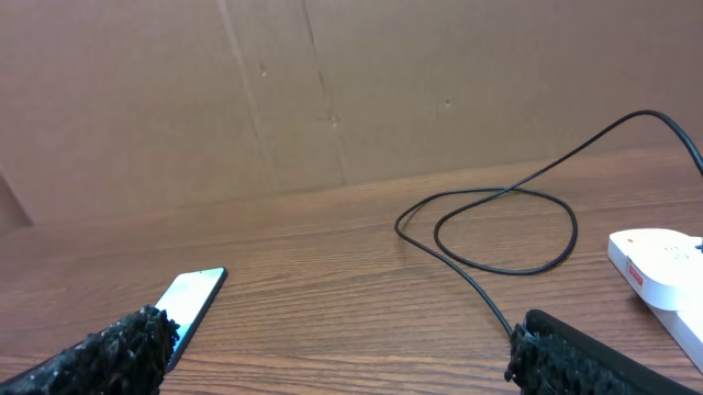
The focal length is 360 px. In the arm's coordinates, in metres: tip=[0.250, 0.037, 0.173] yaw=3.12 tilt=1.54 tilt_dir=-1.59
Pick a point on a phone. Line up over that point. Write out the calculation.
Phone: at (187, 300)
Going straight down, the gripper lands: below the image
Gap right in the image ≈ -0.239 m
Gap up in the image ≈ 0.256 m
Image right, in the arm's axes = (cos(yaw), sin(yaw)) = (cos(3.12), sin(3.12)) = (-1.000, 0.022)
Image up, in the arm's axes = (-sin(yaw), cos(yaw)) = (-0.022, -1.000)
Move = gap right × image right + gap up × image up = -0.239 × (-1.000, 0.022) + 0.256 × (-0.022, -1.000) = (0.233, -0.261) m
Target = tip + move = (0.250, 0.037) + (0.233, -0.261) = (0.483, -0.224) m
Distance to move = √(0.233² + (-0.261)²) = 0.350 m
Already lined up (within 0.02 m)? 0.350 ≥ 0.02, so no
